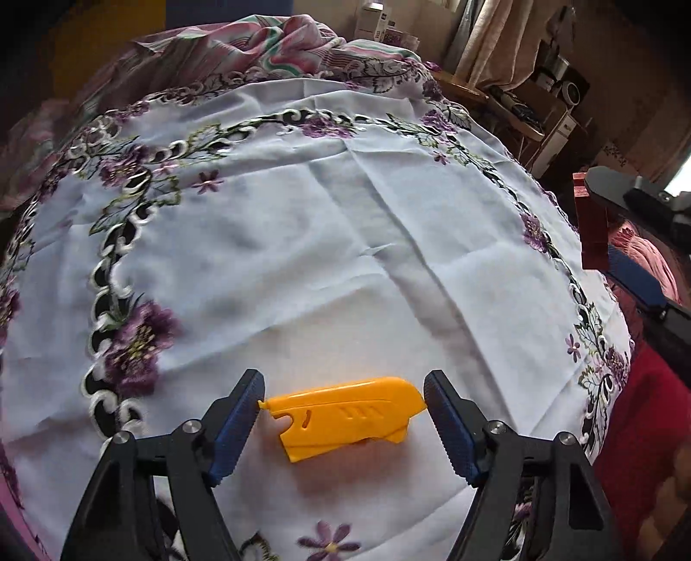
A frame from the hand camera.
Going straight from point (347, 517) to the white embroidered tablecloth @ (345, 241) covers 17.0 cm.
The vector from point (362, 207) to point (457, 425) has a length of 17.3 cm.
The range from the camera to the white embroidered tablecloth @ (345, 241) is 18.3 cm.
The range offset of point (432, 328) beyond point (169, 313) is 2.9 cm.
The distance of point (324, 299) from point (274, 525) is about 12.9 cm.
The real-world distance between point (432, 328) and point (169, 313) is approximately 16.1 cm.
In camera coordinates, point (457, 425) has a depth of 7.6 cm.
